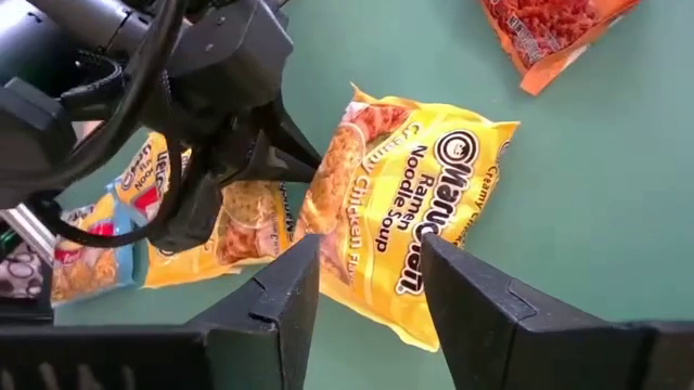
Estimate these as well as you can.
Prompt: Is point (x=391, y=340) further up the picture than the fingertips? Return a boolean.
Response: False.

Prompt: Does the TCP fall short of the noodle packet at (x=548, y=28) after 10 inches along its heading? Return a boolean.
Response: False

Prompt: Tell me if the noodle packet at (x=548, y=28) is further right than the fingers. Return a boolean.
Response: True

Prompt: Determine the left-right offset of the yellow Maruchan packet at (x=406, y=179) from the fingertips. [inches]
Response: Right 1.0 inches.

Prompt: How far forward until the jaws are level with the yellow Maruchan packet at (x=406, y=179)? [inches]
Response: 4.0 inches.

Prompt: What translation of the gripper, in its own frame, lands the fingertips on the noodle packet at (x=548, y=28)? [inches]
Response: Right 4.2 inches, up 2.9 inches and forward 5.0 inches.

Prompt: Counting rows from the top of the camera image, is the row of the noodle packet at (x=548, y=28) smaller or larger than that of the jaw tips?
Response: Smaller.

